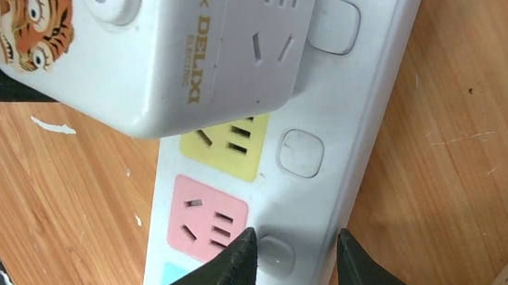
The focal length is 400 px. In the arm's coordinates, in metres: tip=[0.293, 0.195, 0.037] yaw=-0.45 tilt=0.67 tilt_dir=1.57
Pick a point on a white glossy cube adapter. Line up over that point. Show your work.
White glossy cube adapter: pixel (161, 45)
Going straight down, the gripper lands at: (298, 236)
Error right in the image ~ 0.000 m
Error up in the image ~ 0.063 m
Image right, in the arm's axes = (cos(yaw), sin(yaw)) = (cos(-0.45), sin(-0.45)) = (0.900, -0.435)
Image up, in the arm's axes = (-sin(yaw), cos(yaw)) = (0.435, 0.900)
Move = error right * image right + error up * image up = 0.000 * (0.900, -0.435) + 0.063 * (0.435, 0.900) = (0.027, 0.057) m
New position = tip + move = (0.293, 0.195) + (0.027, 0.057) = (0.320, 0.252) m
Length of the move = sqrt(0.027**2 + 0.057**2) = 0.063 m
Lined up before moving (within 0.02 m)? 0.063 >= 0.02, so no
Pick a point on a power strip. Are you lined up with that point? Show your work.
Power strip: pixel (265, 172)
Going straight down, the gripper lands at: (298, 236)
Error right in the image ~ -0.010 m
Error up in the image ~ 0.025 m
Image right, in the arm's axes = (cos(yaw), sin(yaw)) = (cos(-0.45), sin(-0.45)) = (0.900, -0.435)
Image up, in the arm's axes = (-sin(yaw), cos(yaw)) = (0.435, 0.900)
Move = error right * image right + error up * image up = -0.010 * (0.900, -0.435) + 0.025 * (0.435, 0.900) = (0.002, 0.027) m
New position = tip + move = (0.293, 0.195) + (0.002, 0.027) = (0.295, 0.222) m
Length of the move = sqrt(0.002**2 + 0.027**2) = 0.027 m
Lined up (within 0.02 m)? 0.027 >= 0.02, so no
